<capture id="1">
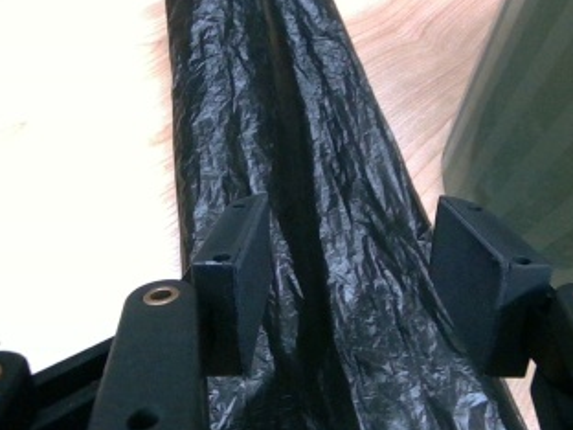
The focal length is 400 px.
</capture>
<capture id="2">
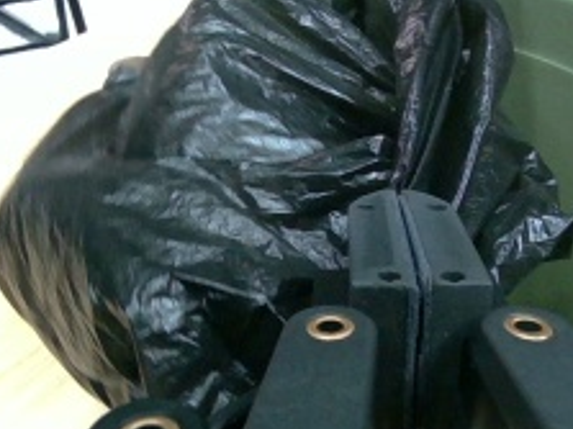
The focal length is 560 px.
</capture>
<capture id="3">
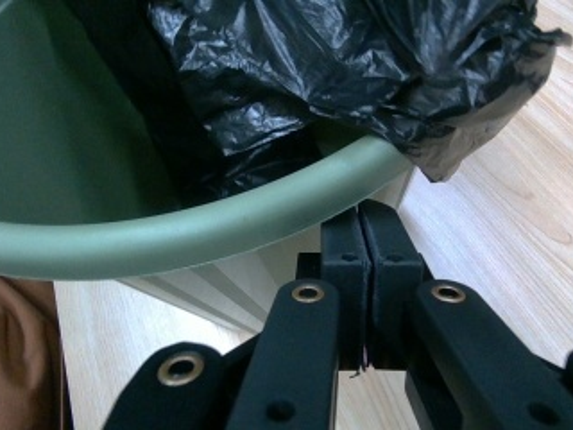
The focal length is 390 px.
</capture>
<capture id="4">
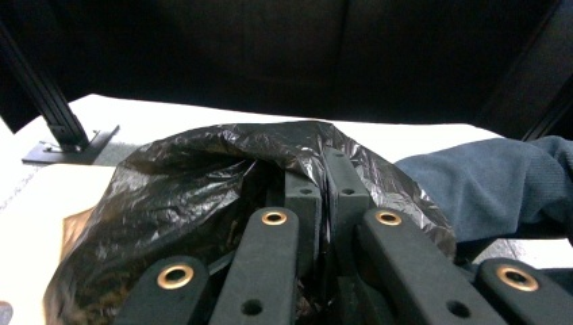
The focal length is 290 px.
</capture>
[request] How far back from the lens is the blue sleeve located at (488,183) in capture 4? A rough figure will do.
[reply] 331 mm.
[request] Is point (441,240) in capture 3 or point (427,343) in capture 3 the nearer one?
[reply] Point (427,343) in capture 3.
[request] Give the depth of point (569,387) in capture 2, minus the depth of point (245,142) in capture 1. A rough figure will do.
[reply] -105 mm.
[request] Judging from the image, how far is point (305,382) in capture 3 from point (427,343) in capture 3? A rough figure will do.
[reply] 25 mm.
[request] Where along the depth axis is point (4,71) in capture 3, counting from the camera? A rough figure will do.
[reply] 188 mm.
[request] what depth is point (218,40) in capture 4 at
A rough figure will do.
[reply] 1148 mm.
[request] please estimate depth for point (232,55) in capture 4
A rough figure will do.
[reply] 1188 mm.
